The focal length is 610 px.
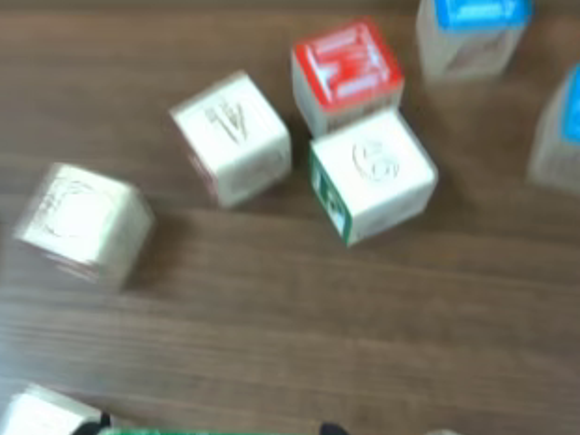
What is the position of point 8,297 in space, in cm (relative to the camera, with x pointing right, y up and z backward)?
(-10.9, -3.1, -22.2)

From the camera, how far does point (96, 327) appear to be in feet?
0.71

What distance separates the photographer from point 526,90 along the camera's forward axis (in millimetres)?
249

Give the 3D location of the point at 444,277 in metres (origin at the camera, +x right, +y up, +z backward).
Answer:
(0.054, -0.021, -0.222)

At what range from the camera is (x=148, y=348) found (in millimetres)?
214

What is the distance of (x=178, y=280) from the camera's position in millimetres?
223

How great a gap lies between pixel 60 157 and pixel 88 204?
5.6cm

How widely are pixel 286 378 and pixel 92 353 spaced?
0.07m

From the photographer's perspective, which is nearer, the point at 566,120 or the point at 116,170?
the point at 566,120

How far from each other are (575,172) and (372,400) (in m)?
0.10

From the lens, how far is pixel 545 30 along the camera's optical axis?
0.26 meters

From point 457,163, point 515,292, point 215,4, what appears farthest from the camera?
point 215,4

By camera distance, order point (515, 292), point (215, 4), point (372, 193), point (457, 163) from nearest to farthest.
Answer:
point (372, 193) → point (515, 292) → point (457, 163) → point (215, 4)

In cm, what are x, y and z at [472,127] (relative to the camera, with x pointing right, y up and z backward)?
(6.9, 3.4, -24.5)

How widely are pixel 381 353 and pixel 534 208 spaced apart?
0.257 ft

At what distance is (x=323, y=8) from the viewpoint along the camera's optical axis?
0.875ft

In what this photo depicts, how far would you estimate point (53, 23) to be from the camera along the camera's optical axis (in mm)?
271

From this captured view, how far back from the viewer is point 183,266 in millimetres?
225

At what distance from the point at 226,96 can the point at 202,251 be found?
58 mm

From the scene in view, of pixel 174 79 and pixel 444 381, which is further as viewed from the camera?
pixel 174 79

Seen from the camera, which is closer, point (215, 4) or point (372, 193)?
point (372, 193)

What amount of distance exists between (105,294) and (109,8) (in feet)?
0.45

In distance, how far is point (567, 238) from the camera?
0.23 meters
